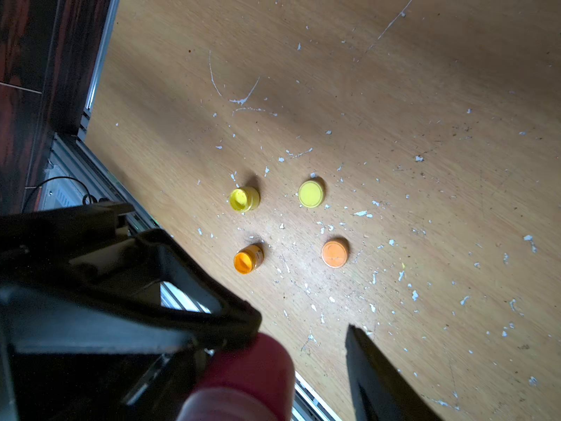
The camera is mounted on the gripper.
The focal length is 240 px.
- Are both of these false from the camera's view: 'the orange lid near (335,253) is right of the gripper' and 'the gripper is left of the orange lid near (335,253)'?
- No.
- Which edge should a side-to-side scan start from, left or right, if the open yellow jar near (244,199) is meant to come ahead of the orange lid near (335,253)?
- Left.
